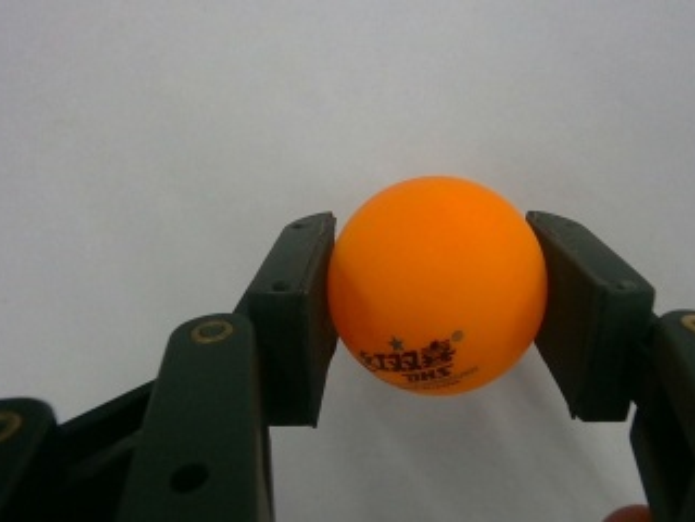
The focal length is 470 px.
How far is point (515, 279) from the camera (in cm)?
8.5
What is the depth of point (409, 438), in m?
0.132
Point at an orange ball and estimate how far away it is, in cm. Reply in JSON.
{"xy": [437, 277], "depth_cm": 8.2}
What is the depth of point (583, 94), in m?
0.138
